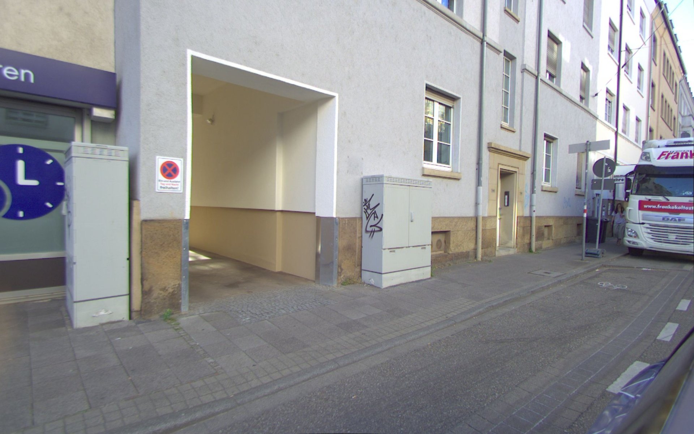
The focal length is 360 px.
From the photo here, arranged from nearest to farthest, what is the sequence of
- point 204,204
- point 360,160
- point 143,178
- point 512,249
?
point 143,178
point 360,160
point 204,204
point 512,249

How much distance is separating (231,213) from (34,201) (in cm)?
440

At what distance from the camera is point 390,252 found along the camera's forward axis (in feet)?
20.0

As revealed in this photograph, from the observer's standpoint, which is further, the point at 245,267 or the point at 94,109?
the point at 245,267

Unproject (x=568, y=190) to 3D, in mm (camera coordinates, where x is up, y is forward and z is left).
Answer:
(811, 13771, -8693)

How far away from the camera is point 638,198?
11.4 metres

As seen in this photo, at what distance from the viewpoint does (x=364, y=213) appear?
631cm

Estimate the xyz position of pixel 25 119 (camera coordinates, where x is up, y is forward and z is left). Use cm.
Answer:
(149, 594, 525)

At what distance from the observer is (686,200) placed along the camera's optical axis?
10.5 meters

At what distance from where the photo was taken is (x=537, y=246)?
11450mm

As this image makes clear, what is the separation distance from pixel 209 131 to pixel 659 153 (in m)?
13.6

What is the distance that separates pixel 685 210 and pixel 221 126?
43.9ft

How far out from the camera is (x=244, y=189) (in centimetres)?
812

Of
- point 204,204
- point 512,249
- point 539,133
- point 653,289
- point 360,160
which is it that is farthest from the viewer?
point 539,133

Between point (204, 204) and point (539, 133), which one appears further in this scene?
point (539, 133)

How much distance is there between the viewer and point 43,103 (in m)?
4.59

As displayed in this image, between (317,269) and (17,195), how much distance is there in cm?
478

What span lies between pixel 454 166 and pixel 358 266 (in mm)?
3859

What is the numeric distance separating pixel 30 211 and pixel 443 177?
23.6ft

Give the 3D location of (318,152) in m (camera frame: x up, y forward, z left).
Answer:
(0.99, 6.16, 0.41)

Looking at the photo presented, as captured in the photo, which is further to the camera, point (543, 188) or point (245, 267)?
point (543, 188)

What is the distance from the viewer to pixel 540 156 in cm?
1182

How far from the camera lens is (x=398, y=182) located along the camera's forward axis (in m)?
6.22
